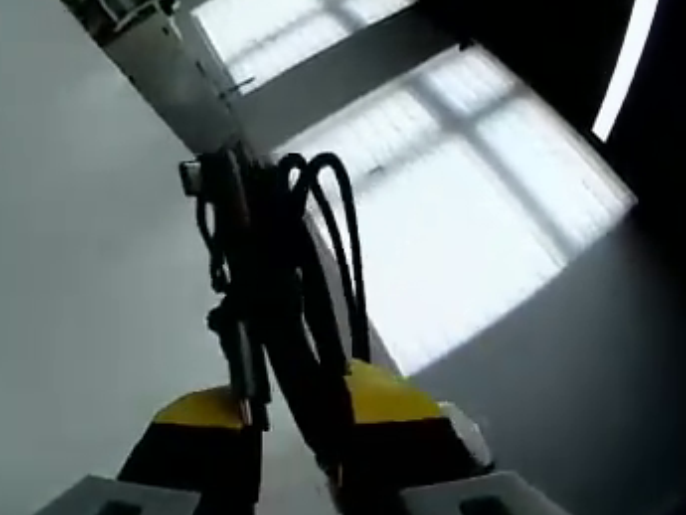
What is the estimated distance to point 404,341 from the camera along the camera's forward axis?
226.3cm

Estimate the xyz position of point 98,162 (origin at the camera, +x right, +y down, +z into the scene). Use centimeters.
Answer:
(-37.6, -13.9, 55.7)

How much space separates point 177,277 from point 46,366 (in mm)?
389

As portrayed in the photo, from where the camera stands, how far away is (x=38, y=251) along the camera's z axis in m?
0.337

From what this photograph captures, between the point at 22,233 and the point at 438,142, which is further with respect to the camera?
the point at 438,142

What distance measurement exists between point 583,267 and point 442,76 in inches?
65.70

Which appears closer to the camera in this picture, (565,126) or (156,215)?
(156,215)

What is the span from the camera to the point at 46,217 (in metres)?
0.371

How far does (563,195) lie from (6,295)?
2.673 m

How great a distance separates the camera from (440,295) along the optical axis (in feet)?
7.593

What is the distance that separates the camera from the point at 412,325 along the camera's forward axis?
7.502 feet

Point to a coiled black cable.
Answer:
(285, 245)

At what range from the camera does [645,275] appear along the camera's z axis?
204.7 centimetres

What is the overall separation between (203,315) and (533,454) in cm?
200.0

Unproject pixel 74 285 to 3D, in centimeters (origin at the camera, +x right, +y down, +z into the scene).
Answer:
(-27.6, 3.8, 37.3)

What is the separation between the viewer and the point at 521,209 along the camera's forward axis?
2.366 m

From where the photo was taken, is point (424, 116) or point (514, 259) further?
point (424, 116)

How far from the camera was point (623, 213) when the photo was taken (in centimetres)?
220.1
